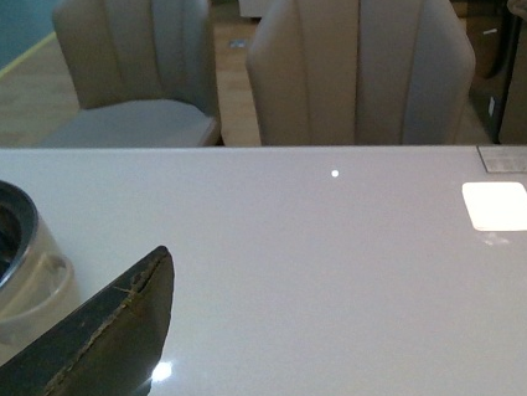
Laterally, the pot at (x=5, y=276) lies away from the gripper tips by 0.26 m left.
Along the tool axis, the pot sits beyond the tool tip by 0.20 m.
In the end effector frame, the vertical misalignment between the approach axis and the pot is 0.20 m down.
